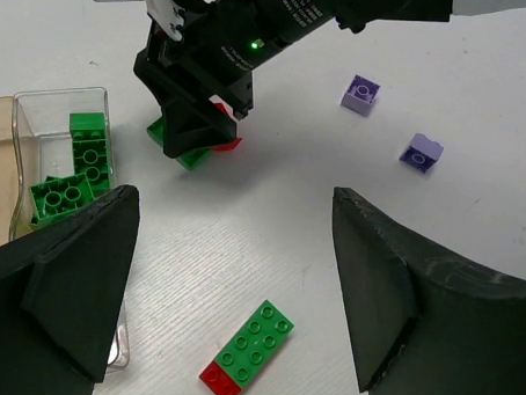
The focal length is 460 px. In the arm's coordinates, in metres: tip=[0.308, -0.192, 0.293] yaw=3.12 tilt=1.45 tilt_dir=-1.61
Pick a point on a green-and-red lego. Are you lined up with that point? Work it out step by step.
Green-and-red lego: at (249, 351)
Where the gripper would land, going straight down: (208, 340)
Error right in the picture: about 0.032 m
Error up in the picture: about -0.012 m
Picture right, in the arm's axes = (cos(yaw), sin(yaw)) = (cos(3.12), sin(3.12)) = (-1.000, 0.022)
Picture up, in the arm's axes = (-sin(yaw), cos(yaw)) = (-0.022, -1.000)
Move = error right * picture right + error up * picture up = 0.032 * (-1.000, 0.022) + (-0.012) * (-0.022, -1.000) = (-0.032, 0.013) m
New position = tip + move = (0.308, -0.192) + (-0.032, 0.013) = (0.276, -0.179) m
Distance to move = sqrt((-0.032)^2 + 0.013^2) = 0.035 m
Lined up (within 0.02 m)? 0.035 >= 0.02, so no
